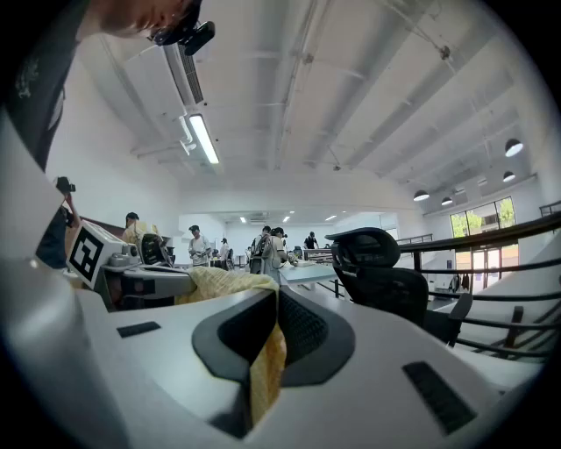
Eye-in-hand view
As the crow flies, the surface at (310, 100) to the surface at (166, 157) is 3.6 m.
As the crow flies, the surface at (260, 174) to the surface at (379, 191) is 4.8 m.
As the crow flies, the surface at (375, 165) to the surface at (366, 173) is 0.5 m.
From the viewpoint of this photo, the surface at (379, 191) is 4.6 m away.
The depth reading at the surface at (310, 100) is 2.0 m.
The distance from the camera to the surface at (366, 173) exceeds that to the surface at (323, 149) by 1.2 m.
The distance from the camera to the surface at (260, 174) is 4.0 m.
